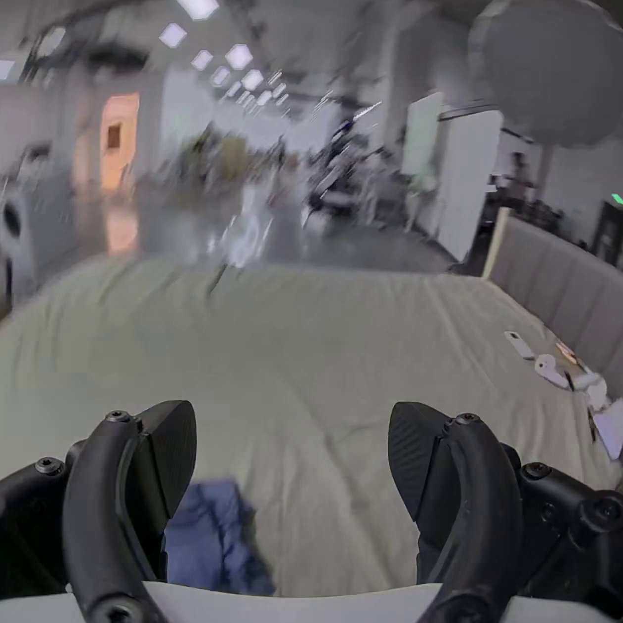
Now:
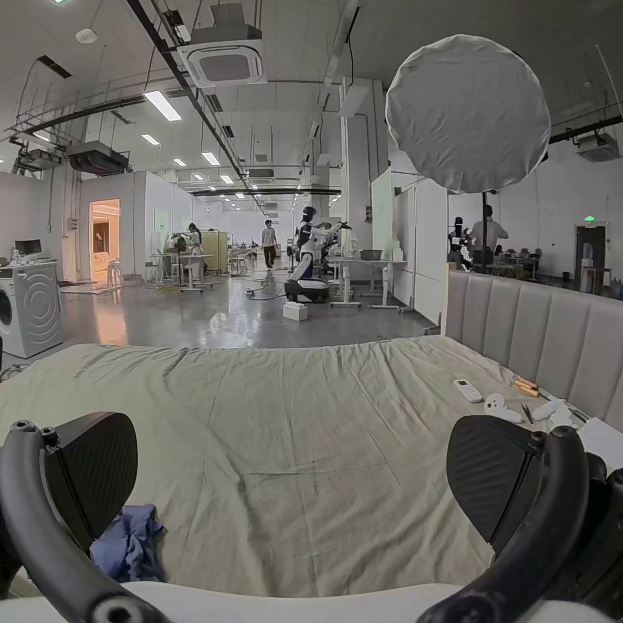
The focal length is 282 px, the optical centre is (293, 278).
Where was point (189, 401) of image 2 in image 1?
[242, 330]
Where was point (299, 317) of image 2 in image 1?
[323, 232]
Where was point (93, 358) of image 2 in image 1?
[115, 277]
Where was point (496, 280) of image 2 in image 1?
[555, 242]
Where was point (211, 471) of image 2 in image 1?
[288, 423]
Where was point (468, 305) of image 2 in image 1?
[520, 258]
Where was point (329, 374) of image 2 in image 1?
[386, 306]
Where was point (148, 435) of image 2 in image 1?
[203, 377]
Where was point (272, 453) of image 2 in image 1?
[349, 399]
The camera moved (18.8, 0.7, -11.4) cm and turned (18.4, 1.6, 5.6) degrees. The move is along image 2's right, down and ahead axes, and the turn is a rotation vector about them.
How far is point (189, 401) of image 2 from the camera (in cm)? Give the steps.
In image 1: (242, 330)
Lens distortion: too large to triangulate
Depth by eye ≈ 78.0 cm
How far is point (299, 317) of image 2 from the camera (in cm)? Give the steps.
In image 1: (323, 232)
Lens distortion: small
Corrected for the turn = (323, 232) rotated by (-18.4, -1.6, -5.6) degrees = (315, 321)
Parallax in x = 315 - 299 = 16 px
Pixels from centre = 315 - 293 = 22 px
Depth = (focal length · move right - pixels from centre · move ahead) / parallax = (282 · 18.8 - 22 · (-11.4)) / 16 = (5301.6 - (-250.8)) / 16 = 5552.4 / 16 = 347.0 cm
